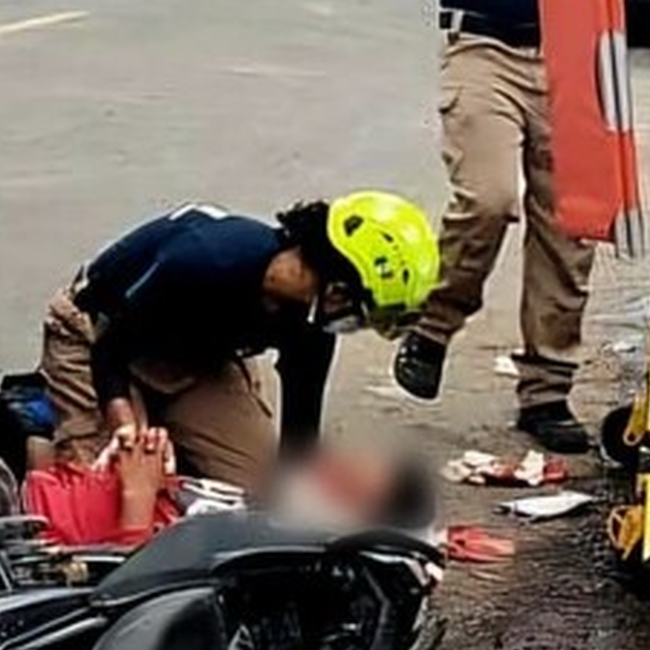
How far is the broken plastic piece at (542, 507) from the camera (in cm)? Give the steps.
Endpoints: (506, 513), (593, 496)
Actual span: about 22.4 cm
Span in pixels = sqrt((593 - 506)^2 + (513 - 496)^2) = 89 px
Focal length: about 2530 px
Depth = focal length * actual span / span in pixels = 2530 * 22.4 / 89 = 636.8 cm
